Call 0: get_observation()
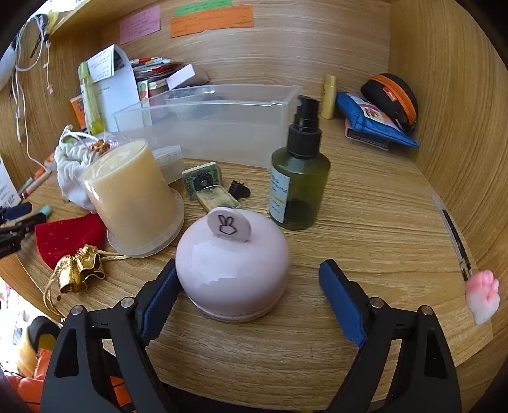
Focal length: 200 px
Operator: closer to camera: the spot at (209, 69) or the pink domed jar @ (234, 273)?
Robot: The pink domed jar @ (234, 273) is closest.
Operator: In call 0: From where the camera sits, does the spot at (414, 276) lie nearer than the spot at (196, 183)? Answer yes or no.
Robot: yes
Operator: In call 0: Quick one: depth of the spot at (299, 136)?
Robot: Approximately 110 millimeters.
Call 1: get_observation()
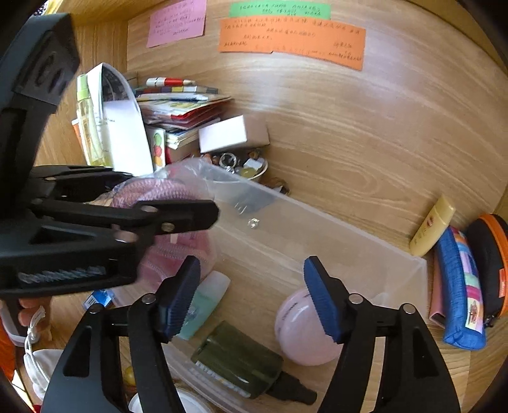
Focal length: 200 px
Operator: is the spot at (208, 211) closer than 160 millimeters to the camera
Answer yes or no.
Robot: yes
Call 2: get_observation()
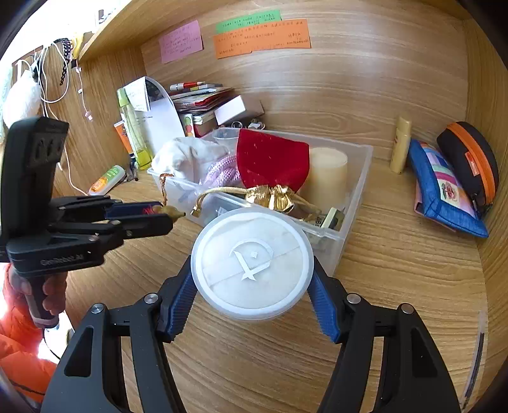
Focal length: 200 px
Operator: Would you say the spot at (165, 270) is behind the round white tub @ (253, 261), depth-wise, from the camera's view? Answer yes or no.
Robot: yes
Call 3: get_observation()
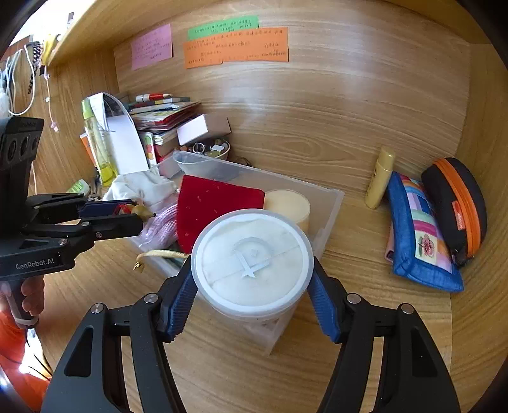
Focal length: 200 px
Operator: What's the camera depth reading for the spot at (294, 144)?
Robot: Around 329 millimeters.
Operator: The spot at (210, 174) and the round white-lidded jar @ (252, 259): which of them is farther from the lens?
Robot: The spot at (210, 174), it's more distant.
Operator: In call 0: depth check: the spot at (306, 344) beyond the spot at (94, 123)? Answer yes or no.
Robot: no
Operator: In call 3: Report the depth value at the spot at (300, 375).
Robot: The depth is 125 millimeters.
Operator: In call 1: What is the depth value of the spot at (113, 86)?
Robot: Somewhere near 178 millimeters.
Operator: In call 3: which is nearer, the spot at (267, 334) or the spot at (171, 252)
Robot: The spot at (267, 334) is closest.
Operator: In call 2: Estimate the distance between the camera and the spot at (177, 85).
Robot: Depth: 373 millimeters.
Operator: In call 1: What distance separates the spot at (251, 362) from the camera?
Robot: Estimated at 99 millimeters.
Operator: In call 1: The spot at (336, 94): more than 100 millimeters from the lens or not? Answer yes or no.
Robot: yes
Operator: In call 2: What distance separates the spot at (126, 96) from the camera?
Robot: The camera is 324 millimeters from the spot at (126, 96).
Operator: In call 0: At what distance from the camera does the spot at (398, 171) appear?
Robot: Somewhere near 221 millimeters.
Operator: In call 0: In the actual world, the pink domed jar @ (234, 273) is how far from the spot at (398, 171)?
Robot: Roughly 275 millimeters.
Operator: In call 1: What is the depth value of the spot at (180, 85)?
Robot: Maybe 249 millimeters.
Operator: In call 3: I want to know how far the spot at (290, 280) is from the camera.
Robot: Roughly 88 millimeters from the viewpoint.
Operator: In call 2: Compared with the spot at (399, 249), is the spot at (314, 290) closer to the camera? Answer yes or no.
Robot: yes
